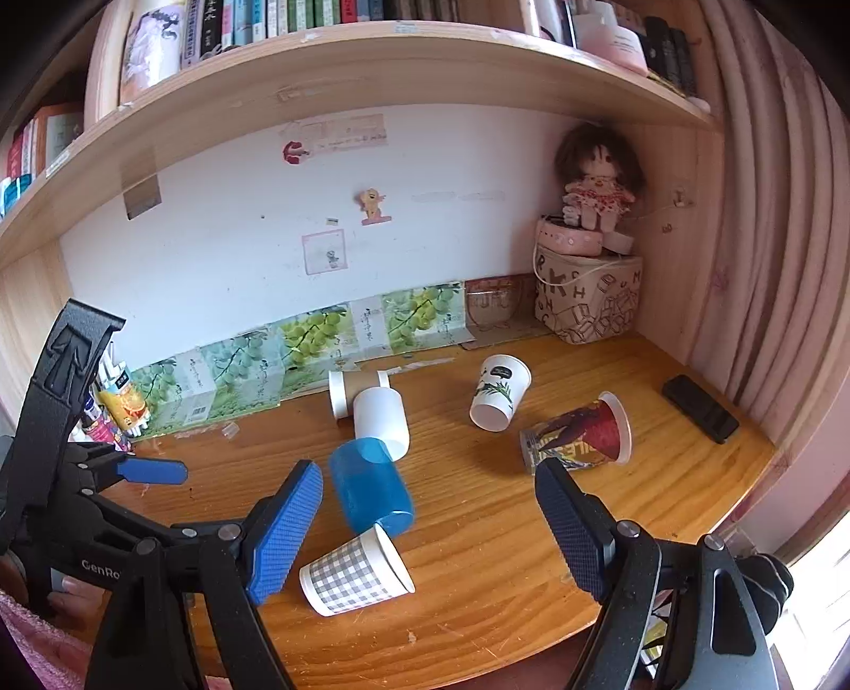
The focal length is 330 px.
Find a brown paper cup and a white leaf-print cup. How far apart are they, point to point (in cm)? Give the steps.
Brown paper cup: pixel (354, 393), depth ≈ 43.5 cm
White leaf-print cup: pixel (500, 393), depth ≈ 40.1 cm
Difference in the image plane ≈ 18.9 cm
Depth difference = 43.5 − 40.1 = 3.4 cm
Straight-line distance = √(difference in the image plane² + depth difference²) = √(18.9² + 3.4²) = 19.2 cm
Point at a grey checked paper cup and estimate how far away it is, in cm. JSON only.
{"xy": [356, 576], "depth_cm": 22.1}
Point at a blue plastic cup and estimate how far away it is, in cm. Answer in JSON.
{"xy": [372, 486], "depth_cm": 30.5}
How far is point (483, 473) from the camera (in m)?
0.369
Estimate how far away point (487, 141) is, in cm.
46.1
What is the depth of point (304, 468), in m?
0.103
